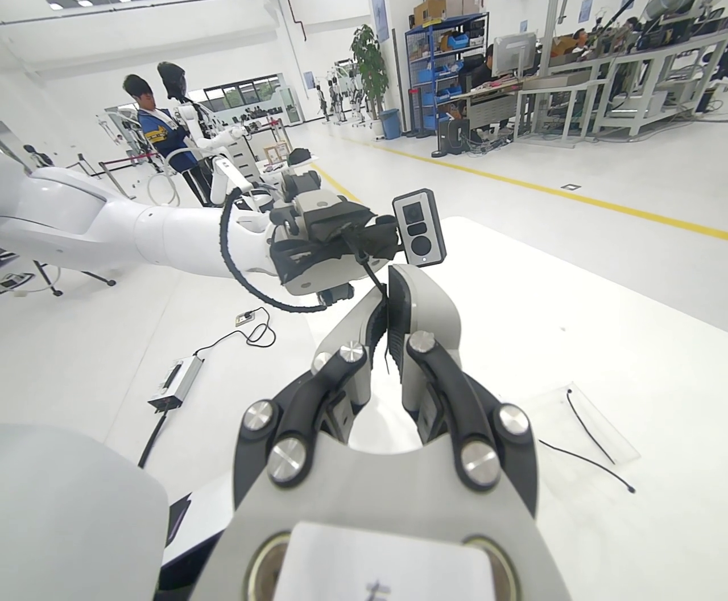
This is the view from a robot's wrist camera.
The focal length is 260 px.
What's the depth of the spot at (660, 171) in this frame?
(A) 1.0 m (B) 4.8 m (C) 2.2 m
C

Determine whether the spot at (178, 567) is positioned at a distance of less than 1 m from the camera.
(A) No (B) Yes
B

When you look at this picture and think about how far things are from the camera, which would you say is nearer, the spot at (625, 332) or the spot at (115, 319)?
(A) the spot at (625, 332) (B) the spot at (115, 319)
A

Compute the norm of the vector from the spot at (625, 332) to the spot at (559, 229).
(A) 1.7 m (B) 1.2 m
A

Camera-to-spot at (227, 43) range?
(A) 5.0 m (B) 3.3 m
A

